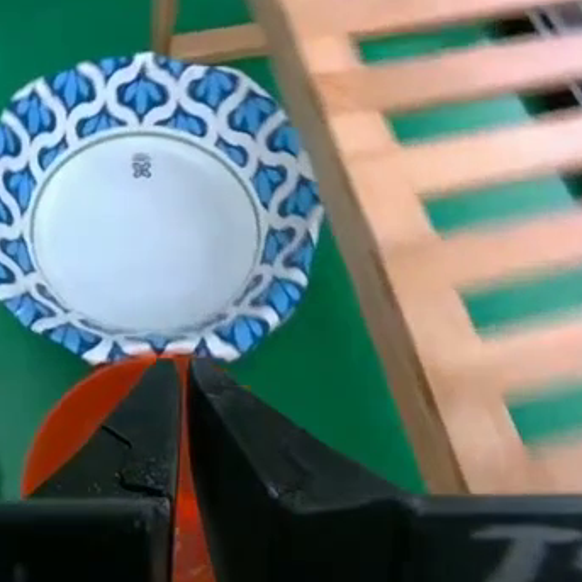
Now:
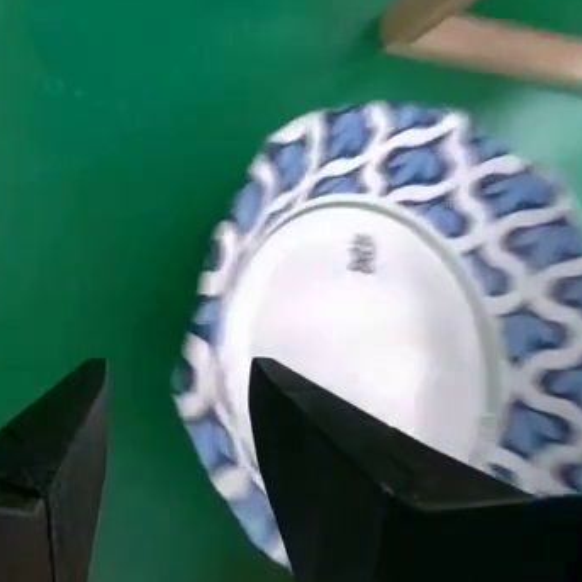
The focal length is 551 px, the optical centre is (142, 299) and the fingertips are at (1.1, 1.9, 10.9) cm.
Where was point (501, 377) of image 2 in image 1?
[261, 220]
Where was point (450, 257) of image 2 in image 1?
[209, 150]
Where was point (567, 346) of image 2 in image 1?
[286, 179]
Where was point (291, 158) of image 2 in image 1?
[33, 107]
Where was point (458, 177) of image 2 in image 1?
[175, 91]
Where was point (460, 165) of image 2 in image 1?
[169, 83]
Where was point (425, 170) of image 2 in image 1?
[152, 95]
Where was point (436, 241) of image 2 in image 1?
[196, 142]
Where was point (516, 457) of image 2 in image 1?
[267, 265]
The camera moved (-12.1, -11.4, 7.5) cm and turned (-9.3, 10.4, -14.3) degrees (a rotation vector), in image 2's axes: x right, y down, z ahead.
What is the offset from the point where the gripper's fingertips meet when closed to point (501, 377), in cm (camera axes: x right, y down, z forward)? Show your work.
Same point in image 1: (261, 220)
Lens distortion: small
Corrected for the turn = (261, 220) rotated by (9.3, -10.4, 14.3) degrees = (189, 150)
Shift in x = 189 − 501 = -312 px
Pixels from centre = 189 − 142 = 47 px
Depth = (focal length × move right − pixels from centre × move ahead) ÷ shift = (551 × (-12.1) − 47 × 7.5) ÷ (-312) = (-6667.1 − 352.5) ÷ (-312) = -7019.6 ÷ (-312) = 22.5 cm
Right of the camera ≈ 14.9 cm
Down from the camera ≈ 3.2 cm
From the fingertips = (right, down, depth) − fingertips = (14.9, 3.2, 22.5) − (1.1, 1.9, 10.9) = (13.8, 1.3, 11.6) cm
Between the fingers? no
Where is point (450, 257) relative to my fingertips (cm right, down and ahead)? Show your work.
Same point in image 1: (209, 150)
Lens distortion: small
Corrected for the turn = (209, 150) rotated by (9.3, -10.4, 14.3) degrees = (158, 62)
Shift in x = 158 − 450 = -292 px
Pixels from centre = 158 − 142 = 16 px
Depth = (focal length × move right − pixels from centre × move ahead) ÷ shift = (551 × (-12.1) − 16 × 7.5) ÷ (-292) = (-6667.1 − 120) ÷ (-292) = -6787.1 ÷ (-292) = 23.2 cm
Right of the camera ≈ 13.1 cm
Down from the camera ≈ -1.8 cm
From the fingertips = (right, down, depth) − fingertips = (13.1, -1.8, 23.2) − (1.1, 1.9, 10.9) = (12.0, -3.7, 12.3) cm
Between the fingers? no
